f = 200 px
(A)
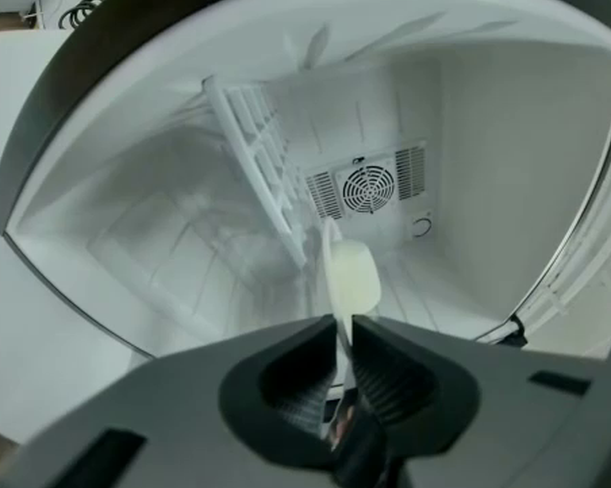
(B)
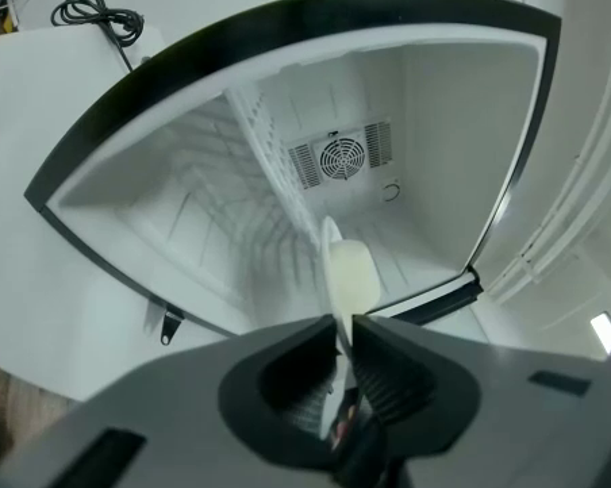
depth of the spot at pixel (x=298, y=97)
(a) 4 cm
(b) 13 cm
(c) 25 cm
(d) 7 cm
c
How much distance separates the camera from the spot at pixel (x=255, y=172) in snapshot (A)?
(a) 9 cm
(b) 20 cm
a
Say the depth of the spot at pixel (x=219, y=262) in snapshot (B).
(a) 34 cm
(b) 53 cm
a
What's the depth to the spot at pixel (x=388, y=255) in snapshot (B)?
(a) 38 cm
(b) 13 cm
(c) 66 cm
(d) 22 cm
a
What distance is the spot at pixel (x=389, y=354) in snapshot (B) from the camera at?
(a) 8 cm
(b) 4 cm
a
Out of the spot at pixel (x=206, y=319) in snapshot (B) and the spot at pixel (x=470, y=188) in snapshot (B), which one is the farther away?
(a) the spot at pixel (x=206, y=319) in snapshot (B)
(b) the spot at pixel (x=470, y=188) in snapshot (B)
a
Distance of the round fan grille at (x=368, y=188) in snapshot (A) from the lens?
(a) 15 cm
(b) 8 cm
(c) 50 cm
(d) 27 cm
d
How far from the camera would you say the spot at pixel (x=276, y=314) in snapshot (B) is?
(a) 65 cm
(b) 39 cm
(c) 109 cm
b
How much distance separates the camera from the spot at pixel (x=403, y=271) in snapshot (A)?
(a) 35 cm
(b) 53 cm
a
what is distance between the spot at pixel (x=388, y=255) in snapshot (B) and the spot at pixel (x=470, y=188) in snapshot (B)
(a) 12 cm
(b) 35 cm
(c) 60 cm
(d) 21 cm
d
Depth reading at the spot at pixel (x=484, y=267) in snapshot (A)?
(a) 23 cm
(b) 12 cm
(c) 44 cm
a
